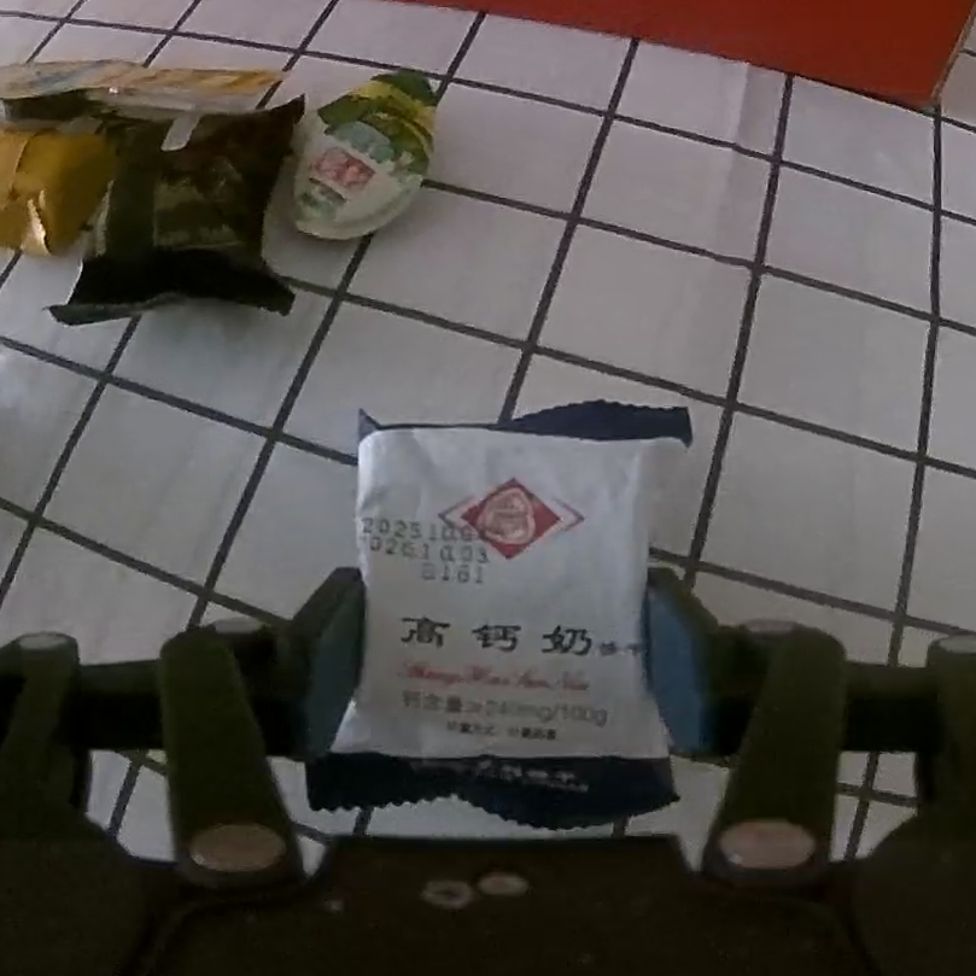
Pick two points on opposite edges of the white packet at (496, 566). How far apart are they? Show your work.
True span ≈ 6.2 cm
Edges: (485, 811), (503, 424)
Apparent span = √((503 - 485)² + (811 - 424)²) = 387 px
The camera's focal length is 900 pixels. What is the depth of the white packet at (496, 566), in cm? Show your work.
Depth = focal length · true span / apparent span = 900 · 6.2 / 387 = 14.4 cm
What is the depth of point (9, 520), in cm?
18.5
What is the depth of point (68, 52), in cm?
25.8
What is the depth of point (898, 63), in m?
0.230
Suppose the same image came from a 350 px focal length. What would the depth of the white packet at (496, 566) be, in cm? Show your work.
Depth = focal length · true span / apparent span = 350 · 6.2 / 387 = 5.6 cm
